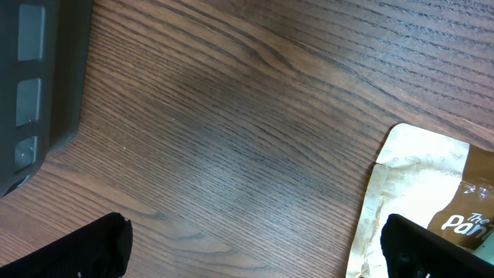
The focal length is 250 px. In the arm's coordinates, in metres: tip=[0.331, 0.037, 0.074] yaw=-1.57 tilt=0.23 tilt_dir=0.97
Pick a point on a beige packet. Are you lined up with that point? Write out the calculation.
Beige packet: at (431, 182)
Where the gripper would land: (270, 152)
Offset right in the picture ≈ 0.097 m
Offset up in the picture ≈ -0.007 m
Picture right, in the arm's axes = (cos(yaw), sin(yaw)) = (cos(-1.57), sin(-1.57)) = (0.001, -1.000)
Picture up, in the arm's axes = (-sin(yaw), cos(yaw)) = (1.000, 0.001)
Move = offset right * picture right + offset up * picture up = 0.097 * (0.001, -1.000) + (-0.007) * (1.000, 0.001) = (-0.007, -0.097) m
Goal = tip + move = (0.331, 0.037) + (-0.007, -0.097) = (0.324, -0.060) m
Length of the move = sqrt((-0.007)^2 + (-0.097)^2) = 0.097 m
Lined up (within 0.02 m)? 0.097 >= 0.02, so no
